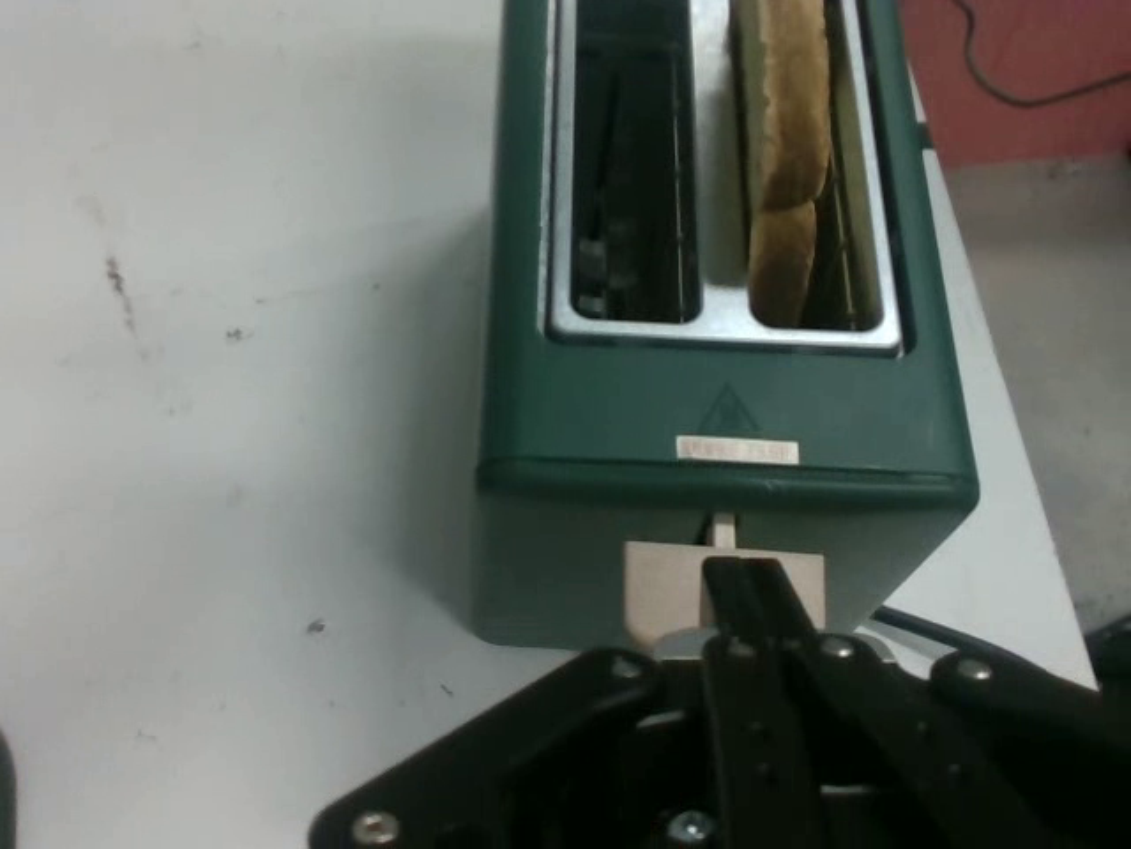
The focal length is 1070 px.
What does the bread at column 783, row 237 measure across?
1.6 cm
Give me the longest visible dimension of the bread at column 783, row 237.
3.2 cm
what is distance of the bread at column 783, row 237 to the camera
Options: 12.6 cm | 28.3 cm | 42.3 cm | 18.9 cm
28.3 cm
